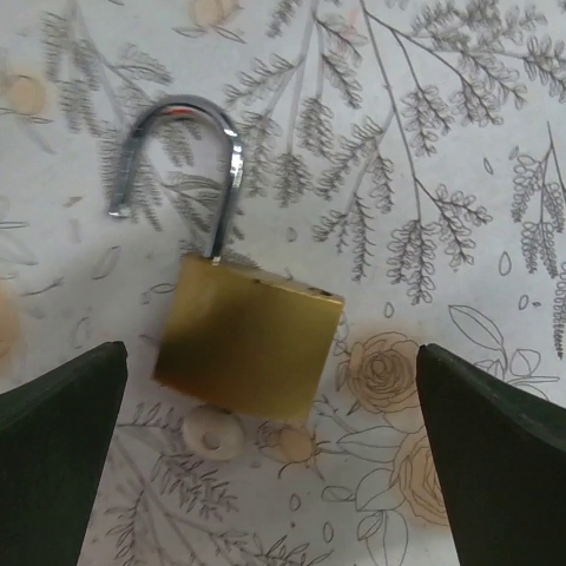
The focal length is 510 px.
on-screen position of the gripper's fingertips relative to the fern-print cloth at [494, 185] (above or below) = below
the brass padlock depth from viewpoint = 15 cm
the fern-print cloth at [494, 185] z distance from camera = 15 cm
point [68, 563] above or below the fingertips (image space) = below
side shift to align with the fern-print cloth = 6 cm right
